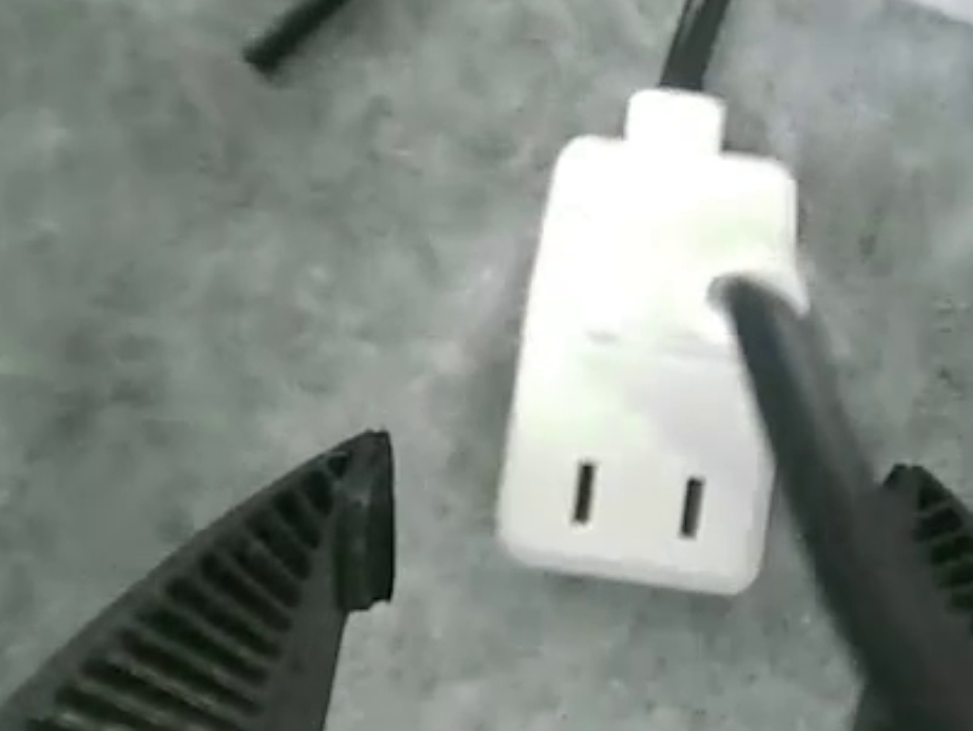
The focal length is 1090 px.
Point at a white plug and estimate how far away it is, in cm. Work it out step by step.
Location: (636, 479)
Edges: (622, 578), (696, 95)
Apparent span = sqrt((696 - 622)^2 + (578 - 95)^2) = 489 px
Actual span: about 5.7 cm
Depth = focal length * actual span / apparent span = 1090 * 5.7 / 489 = 12.7 cm
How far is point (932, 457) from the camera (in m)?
0.139
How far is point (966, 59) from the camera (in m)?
0.138
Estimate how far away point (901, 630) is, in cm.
9.3
